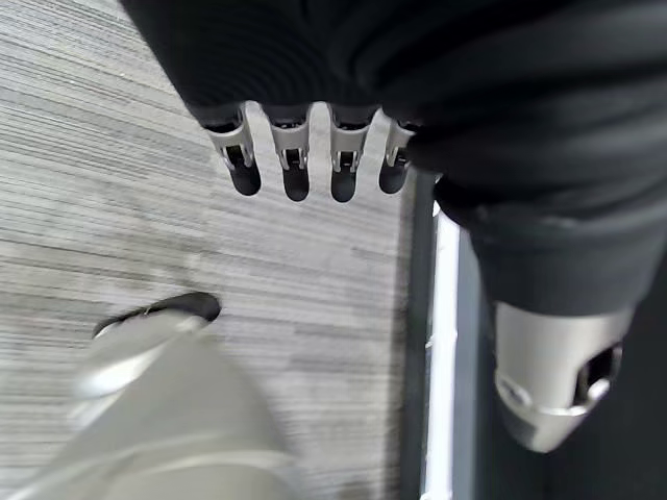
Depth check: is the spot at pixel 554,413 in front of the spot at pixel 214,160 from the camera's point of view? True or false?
true
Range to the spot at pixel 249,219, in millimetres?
616 mm
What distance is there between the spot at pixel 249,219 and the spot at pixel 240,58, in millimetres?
571 mm
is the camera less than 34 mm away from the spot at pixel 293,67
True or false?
false
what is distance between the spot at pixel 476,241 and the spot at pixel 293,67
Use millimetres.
52 mm
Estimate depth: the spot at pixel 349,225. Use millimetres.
701 mm
